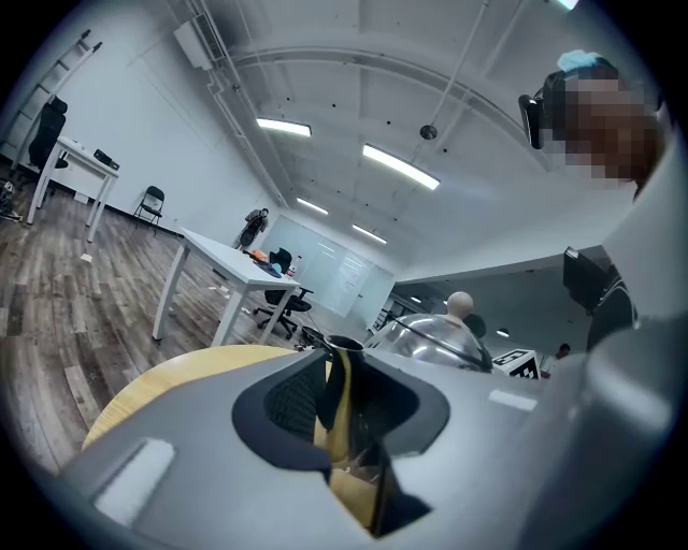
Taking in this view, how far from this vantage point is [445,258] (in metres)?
3.680

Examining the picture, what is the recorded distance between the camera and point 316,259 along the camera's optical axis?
18.734 ft

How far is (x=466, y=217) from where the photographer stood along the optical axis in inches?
121.58

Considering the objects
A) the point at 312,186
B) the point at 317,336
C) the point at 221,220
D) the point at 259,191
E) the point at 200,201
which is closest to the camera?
the point at 317,336

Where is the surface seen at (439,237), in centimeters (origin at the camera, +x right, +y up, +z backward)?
(279.7, 105.2, -426.0)

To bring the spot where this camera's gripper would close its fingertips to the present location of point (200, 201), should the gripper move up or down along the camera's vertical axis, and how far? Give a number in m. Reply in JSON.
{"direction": "up", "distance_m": 1.779}

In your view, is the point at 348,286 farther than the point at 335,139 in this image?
Yes

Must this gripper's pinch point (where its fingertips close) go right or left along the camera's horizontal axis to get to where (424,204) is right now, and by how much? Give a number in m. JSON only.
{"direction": "right", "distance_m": 2.030}

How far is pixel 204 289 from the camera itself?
1.801 m

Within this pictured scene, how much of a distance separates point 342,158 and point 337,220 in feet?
7.893

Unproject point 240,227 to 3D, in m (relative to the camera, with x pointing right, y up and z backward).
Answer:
(-3.345, 1.532, -4.681)

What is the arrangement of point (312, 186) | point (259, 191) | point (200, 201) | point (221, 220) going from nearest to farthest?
point (200, 201)
point (221, 220)
point (259, 191)
point (312, 186)

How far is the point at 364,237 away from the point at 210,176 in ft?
16.185

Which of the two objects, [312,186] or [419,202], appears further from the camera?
[312,186]

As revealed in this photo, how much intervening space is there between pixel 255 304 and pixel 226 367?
2.591 m

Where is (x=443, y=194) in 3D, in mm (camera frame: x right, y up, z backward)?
(2171, 1712, -2977)

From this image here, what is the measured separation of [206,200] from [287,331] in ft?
12.304

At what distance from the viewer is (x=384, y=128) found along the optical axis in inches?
88.35

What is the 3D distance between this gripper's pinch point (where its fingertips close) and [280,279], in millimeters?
1070

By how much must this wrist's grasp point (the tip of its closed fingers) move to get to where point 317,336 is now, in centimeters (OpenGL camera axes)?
(-38.9, -89.9, -223.7)

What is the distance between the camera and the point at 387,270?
5.614 metres

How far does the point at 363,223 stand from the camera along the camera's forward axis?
575.2 centimetres

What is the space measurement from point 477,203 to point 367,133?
2.588m

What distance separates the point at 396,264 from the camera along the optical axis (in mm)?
5602

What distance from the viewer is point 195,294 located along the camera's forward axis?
1.528 metres

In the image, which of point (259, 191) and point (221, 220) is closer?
point (221, 220)

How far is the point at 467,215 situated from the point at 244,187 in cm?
590.4
